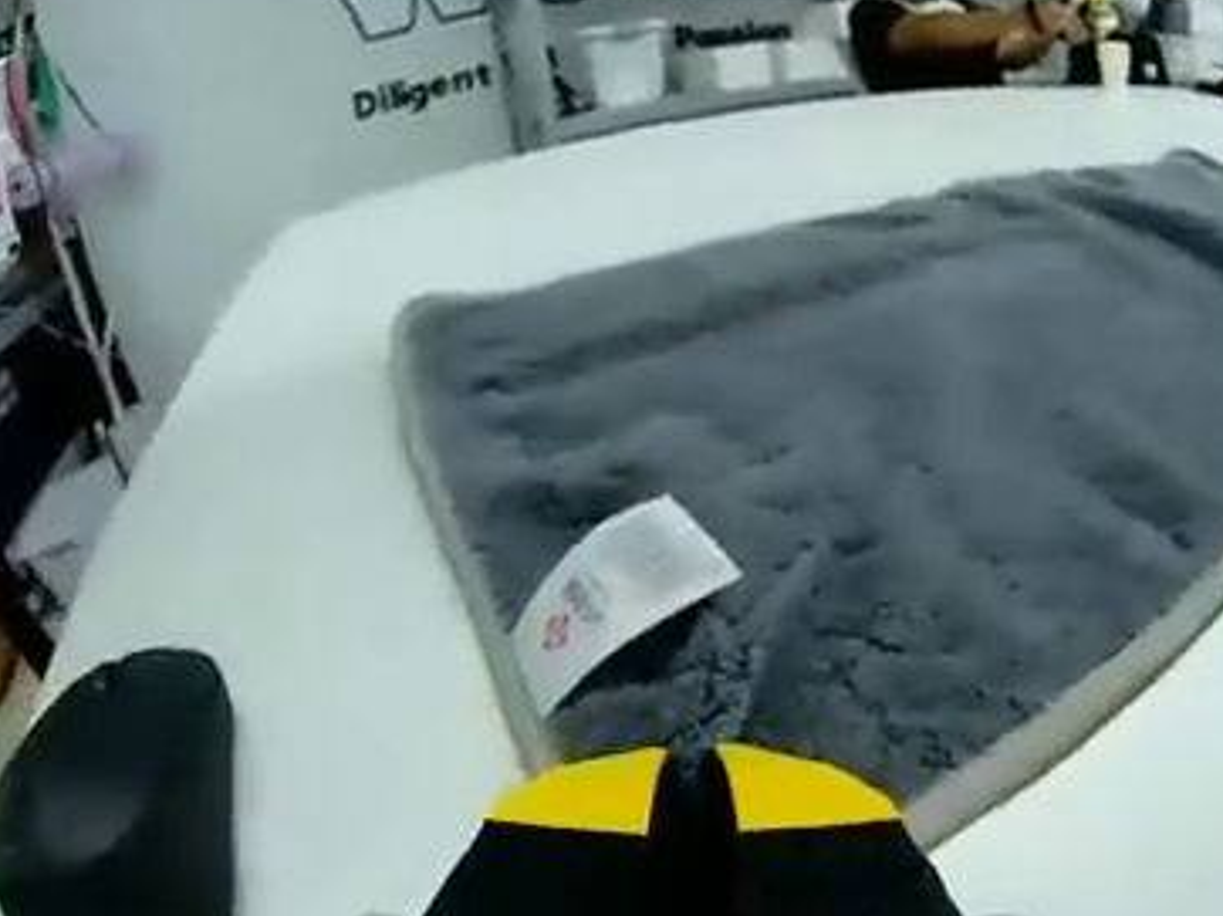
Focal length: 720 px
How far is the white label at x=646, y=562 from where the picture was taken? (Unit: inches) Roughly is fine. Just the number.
6

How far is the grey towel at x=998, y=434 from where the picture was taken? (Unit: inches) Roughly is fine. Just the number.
8

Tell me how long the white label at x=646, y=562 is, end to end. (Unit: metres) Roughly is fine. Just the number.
0.05

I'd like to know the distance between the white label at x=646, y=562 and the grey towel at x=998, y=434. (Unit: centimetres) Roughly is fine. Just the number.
11

